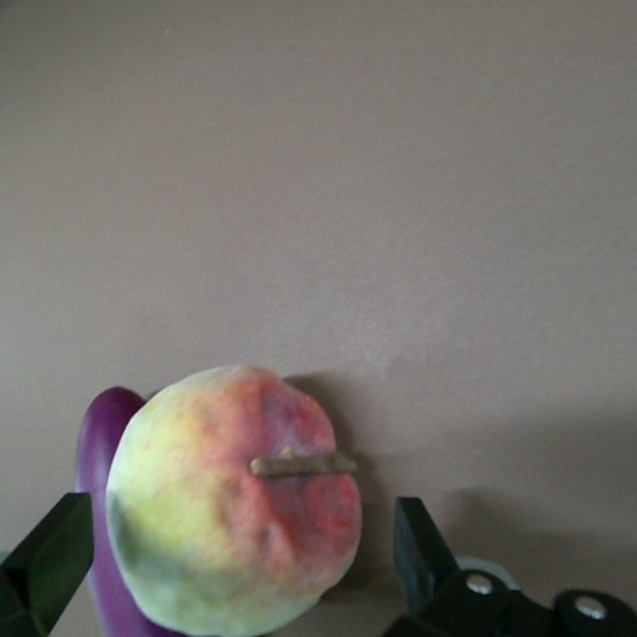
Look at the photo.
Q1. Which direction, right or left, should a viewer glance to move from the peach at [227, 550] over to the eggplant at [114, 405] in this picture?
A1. Left

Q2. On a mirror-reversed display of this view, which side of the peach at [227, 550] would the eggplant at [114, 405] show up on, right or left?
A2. Right

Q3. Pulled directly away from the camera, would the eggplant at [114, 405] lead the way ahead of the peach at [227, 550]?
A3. Yes

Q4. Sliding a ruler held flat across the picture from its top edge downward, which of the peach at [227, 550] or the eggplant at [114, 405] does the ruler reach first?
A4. The eggplant

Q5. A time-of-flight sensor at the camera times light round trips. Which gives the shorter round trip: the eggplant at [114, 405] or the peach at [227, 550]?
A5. The peach

